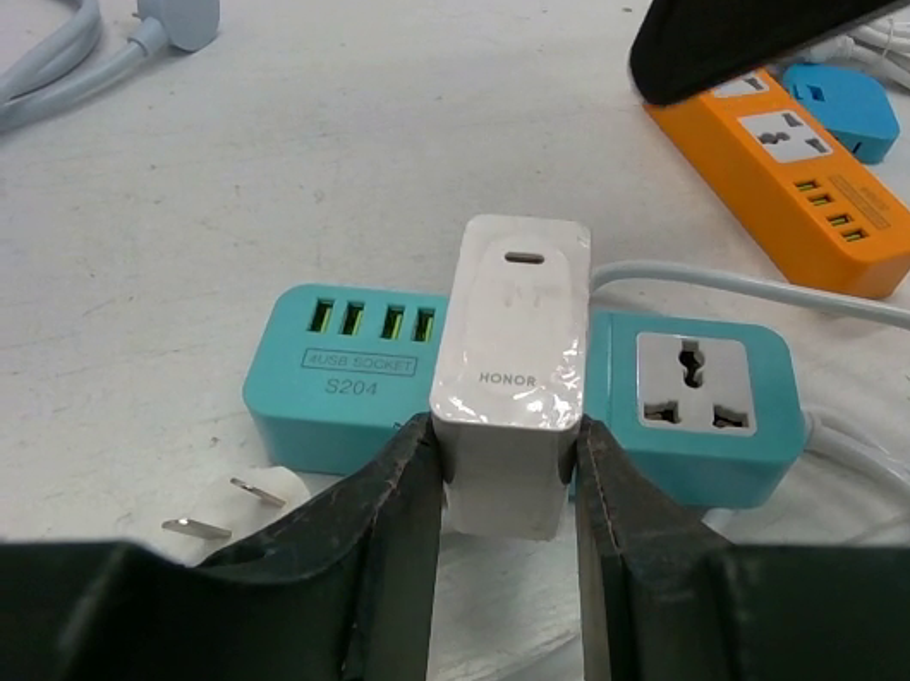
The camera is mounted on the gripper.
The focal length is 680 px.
Which is horizontally closer to the right edge of the image, the white charger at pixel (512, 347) or the teal power strip at pixel (696, 395)?
the teal power strip
Would it be false to say the white charger is to the right of the teal power strip at pixel (696, 395) from the camera's view?
yes
Relative to the teal power strip at pixel (696, 395), does the white charger belong to the background or the foreground of the shot?
the foreground
Suppose a haze effect is added that grows stronger toward the bottom of the picture; which of the white charger or the orange power strip at pixel (833, 230) looks hazier?
the white charger
Suppose the white charger and the orange power strip at pixel (833, 230) were aligned directly in front of the lens, one behind the other. Which would be hidden, the orange power strip at pixel (833, 230) or the white charger?
the orange power strip
